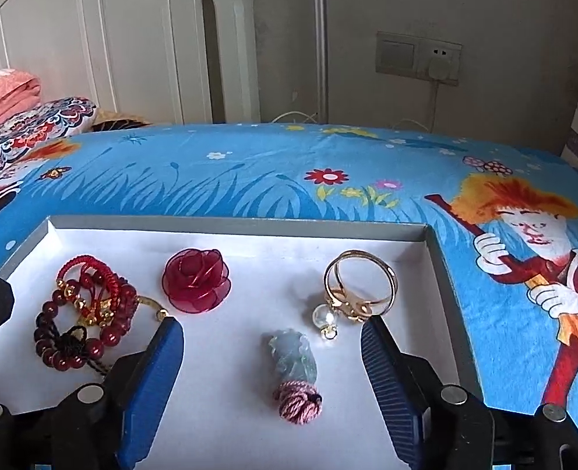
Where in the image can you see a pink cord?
(300, 404)

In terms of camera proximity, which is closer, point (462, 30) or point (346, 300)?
point (346, 300)

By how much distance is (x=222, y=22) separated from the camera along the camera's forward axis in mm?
661

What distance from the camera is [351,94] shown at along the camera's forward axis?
732 mm

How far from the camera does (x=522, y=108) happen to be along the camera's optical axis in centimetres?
60.4

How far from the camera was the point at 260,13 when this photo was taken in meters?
0.69

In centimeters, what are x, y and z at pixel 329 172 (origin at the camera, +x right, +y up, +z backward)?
(4.1, 6.2, -35.4)

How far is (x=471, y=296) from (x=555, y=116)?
2.120 feet

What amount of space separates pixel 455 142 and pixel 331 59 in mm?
397

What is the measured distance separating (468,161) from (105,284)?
0.39 metres

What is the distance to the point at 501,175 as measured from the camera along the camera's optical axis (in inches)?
13.87

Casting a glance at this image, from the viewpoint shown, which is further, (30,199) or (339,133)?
(339,133)

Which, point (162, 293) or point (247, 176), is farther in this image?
point (247, 176)

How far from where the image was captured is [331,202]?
309 mm

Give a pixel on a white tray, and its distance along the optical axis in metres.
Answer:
(212, 463), 0.136 metres

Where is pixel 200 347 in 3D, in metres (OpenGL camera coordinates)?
(-0.048, -0.062, -0.188)

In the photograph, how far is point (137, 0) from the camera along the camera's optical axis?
0.70 m

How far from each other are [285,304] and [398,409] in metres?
0.13

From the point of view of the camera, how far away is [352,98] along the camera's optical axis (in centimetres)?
73.7
